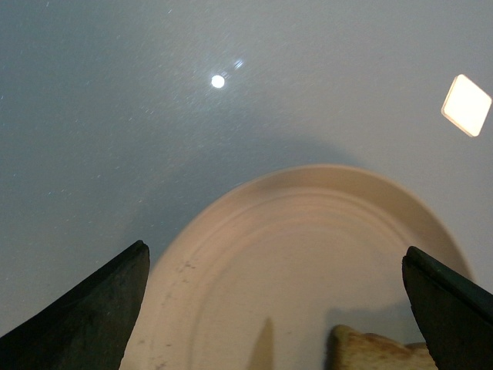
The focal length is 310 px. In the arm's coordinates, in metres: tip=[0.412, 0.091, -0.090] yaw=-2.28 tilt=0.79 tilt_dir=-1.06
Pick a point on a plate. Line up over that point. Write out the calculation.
Plate: at (293, 256)
Where the gripper would land: (214, 252)
Offset right in the image ≈ 0.050 m
Offset up in the image ≈ -0.001 m
Image right, in the arm's axes = (cos(yaw), sin(yaw)) = (cos(-2.28), sin(-2.28)) = (-0.651, -0.759)
Image up, in the arm's axes = (-sin(yaw), cos(yaw)) = (0.759, -0.651)
Move = offset right * image right + offset up * image up = 0.050 * (-0.651, -0.759) + (-0.001) * (0.759, -0.651) = (-0.033, -0.037) m
Target = tip + move = (0.412, 0.091) + (-0.033, -0.037) = (0.379, 0.054) m
Distance to move = sqrt((-0.033)^2 + (-0.037)^2) = 0.050 m
Lined up before the move (within 0.02 m)? 0.050 >= 0.02, so no
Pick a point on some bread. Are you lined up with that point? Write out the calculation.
Bread: at (384, 358)
Where the gripper would land: (214, 252)
Offset right in the image ≈ 0.098 m
Offset up in the image ≈ -0.059 m
Image right, in the arm's axes = (cos(yaw), sin(yaw)) = (cos(-2.28), sin(-2.28)) = (-0.651, -0.759)
Image up, in the arm's axes = (-sin(yaw), cos(yaw)) = (0.759, -0.651)
Move = offset right * image right + offset up * image up = 0.098 * (-0.651, -0.759) + (-0.059) * (0.759, -0.651) = (-0.109, -0.036) m
Target = tip + move = (0.412, 0.091) + (-0.109, -0.036) = (0.303, 0.055) m
Distance to move = sqrt((-0.109)^2 + (-0.036)^2) = 0.115 m
Lined up (within 0.02 m)? 0.115 >= 0.02, so no
